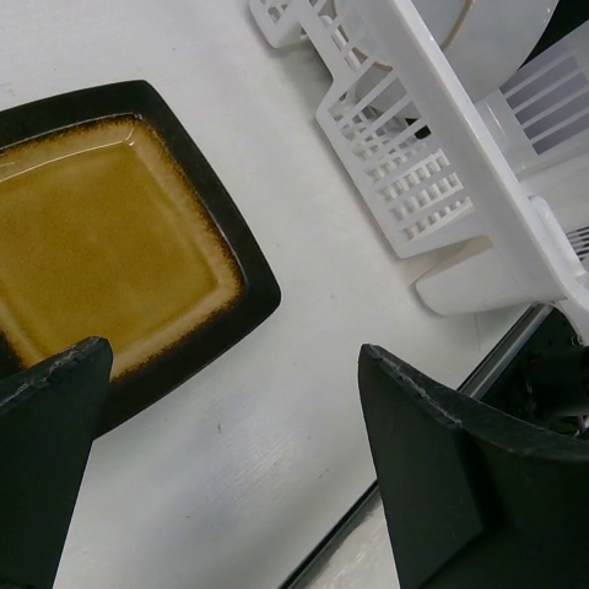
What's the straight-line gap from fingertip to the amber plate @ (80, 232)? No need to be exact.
About 20 centimetres

